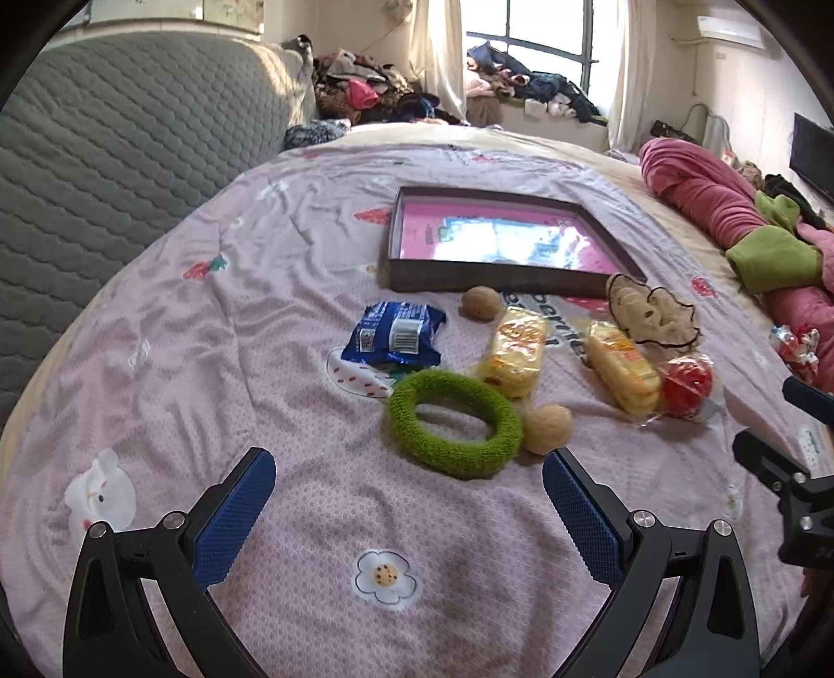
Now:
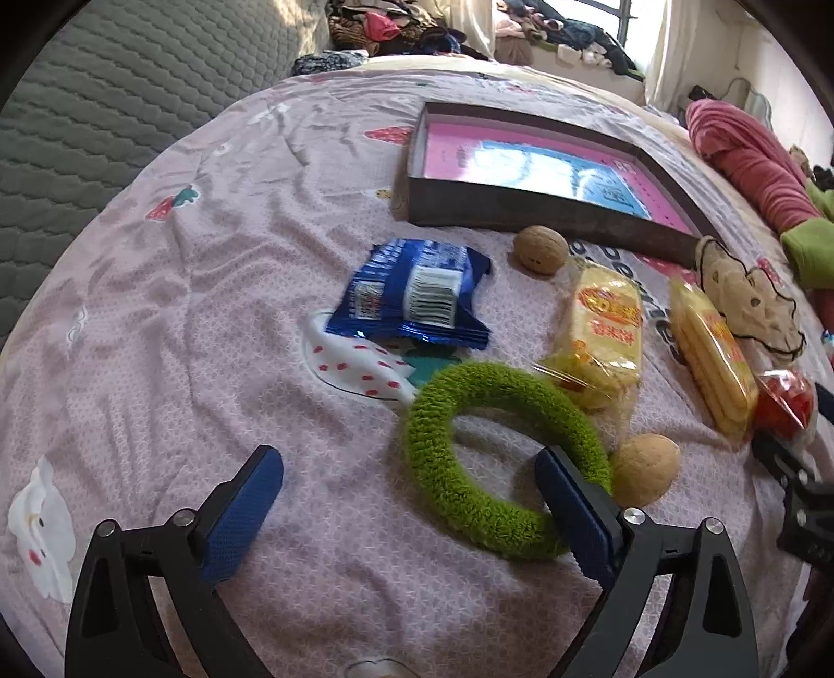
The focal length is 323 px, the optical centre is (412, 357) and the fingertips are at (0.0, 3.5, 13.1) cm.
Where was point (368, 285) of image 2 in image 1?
[366, 330]
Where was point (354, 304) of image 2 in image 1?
[358, 342]
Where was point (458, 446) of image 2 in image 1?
[423, 421]
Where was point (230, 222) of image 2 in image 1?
[261, 287]
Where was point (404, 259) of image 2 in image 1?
[387, 314]
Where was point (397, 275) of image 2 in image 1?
[383, 324]
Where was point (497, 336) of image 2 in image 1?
[447, 359]
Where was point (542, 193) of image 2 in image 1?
[486, 262]
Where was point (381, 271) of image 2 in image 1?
[373, 322]
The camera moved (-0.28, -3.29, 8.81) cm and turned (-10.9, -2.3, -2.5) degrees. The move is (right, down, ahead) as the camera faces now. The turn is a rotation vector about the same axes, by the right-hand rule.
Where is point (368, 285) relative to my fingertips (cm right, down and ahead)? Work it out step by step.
Match in image 1: (366, 330)
Lens distortion: too large to triangulate
Depth by eye ≈ 14.1 cm
Right of the camera = (x - centre x) · depth / focal length = (368 - 412) · 14.1 / 323 = -1.9 cm
Down from the camera = (y - centre y) · depth / focal length = (285 - 357) · 14.1 / 323 = -3.1 cm
From the fingertips = (right, down, depth) - fingertips = (-1.9, -3.1, 14.1) - (0.0, 3.5, 13.1) = (-1.9, -6.6, 1.0) cm
Would closing now pinch that exact spot? no
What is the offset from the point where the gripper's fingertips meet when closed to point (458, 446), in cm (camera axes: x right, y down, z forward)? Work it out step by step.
Match in image 1: (423, 421)
Lens distortion: small
Without the rotation = (423, 421) rotated by (10.9, 2.3, 2.5) degrees = (434, 359)
Parallax in y = 359 - 446 = -87 px
Pixels from centre = 359 - 357 = 2 px
Depth = (focal length · move down - pixels from centre · move ahead) / parallax = (323 · (-3.29) - 2 · 8.81) / (-87) = (-1062.67 - 17.62) / (-87) = -1080.29 / (-87) = 12.4 cm
Right of the camera = (x - centre x) · depth / focal length = (458 - 412) · 12.4 / 323 = 1.8 cm
Down from the camera = (y - centre y) · depth / focal length = (446 - 357) · 12.4 / 323 = 3.4 cm
From the fingertips = (right, down, depth) - fingertips = (1.8, 3.4, 12.4) - (0.0, 3.5, 13.1) = (1.8, -0.1, -0.7) cm
Would closing now pinch that exact spot? yes
